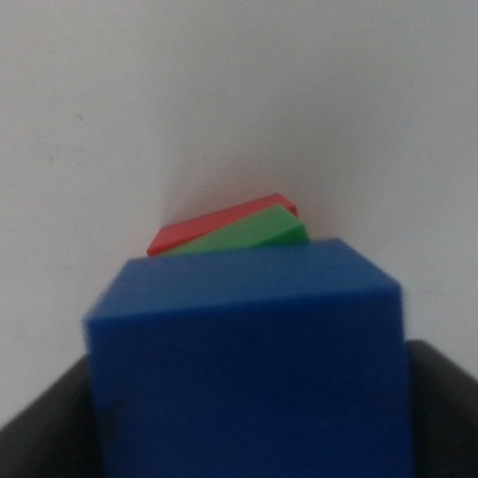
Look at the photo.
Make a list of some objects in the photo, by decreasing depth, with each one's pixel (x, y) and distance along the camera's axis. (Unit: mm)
1. green block: [275, 225]; 236 mm
2. red block: [169, 237]; 228 mm

